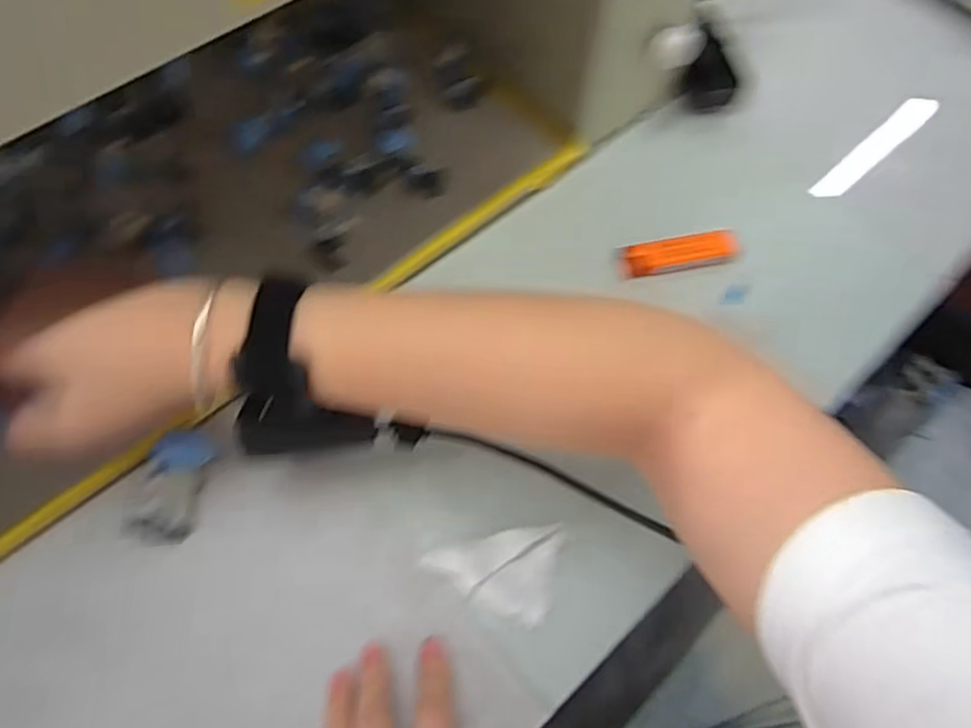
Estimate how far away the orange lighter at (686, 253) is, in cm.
46.4
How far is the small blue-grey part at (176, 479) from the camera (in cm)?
38.0
